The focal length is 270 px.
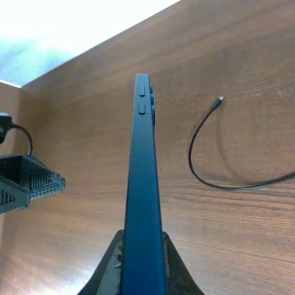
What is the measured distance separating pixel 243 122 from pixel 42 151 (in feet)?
2.171

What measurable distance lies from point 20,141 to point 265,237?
0.891 m

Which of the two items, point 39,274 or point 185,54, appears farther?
point 39,274

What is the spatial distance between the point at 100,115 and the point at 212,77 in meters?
0.319

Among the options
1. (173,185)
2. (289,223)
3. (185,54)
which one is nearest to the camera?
(289,223)

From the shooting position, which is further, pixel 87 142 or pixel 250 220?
pixel 87 142

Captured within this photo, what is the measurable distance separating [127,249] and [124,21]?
0.663 m

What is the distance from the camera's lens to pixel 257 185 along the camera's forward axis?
1.286 feet

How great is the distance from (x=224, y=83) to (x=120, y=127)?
0.266m

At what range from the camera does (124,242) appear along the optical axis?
7.3 cm

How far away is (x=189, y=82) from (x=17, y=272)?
0.784m

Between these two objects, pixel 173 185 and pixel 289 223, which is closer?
pixel 289 223

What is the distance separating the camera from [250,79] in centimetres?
42.7

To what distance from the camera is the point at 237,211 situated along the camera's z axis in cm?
40.6

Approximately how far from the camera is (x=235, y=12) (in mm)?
467

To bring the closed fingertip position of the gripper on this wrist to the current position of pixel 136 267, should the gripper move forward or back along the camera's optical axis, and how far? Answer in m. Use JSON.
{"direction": "back", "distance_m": 0.029}

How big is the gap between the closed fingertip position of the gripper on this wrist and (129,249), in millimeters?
26

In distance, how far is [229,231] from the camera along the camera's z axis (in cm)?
40.9

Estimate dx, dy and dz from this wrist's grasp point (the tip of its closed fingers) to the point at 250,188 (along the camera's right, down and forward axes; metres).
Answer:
(0.153, 0.026, 0.300)

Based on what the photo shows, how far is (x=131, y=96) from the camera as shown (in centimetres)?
61.4

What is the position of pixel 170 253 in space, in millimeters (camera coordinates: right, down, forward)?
(7, 30, 75)

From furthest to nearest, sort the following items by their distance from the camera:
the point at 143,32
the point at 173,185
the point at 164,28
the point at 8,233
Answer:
the point at 8,233 > the point at 143,32 > the point at 164,28 > the point at 173,185

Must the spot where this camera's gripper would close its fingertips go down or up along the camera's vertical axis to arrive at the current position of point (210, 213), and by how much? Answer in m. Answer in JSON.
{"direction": "down", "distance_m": 0.074}

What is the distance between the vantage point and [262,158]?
0.394 meters

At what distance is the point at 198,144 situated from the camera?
47.4cm

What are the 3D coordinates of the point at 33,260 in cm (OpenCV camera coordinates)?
(-33.3, 33.1, 77.9)

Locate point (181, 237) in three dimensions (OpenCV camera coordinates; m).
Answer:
(0.060, 0.158, 0.464)
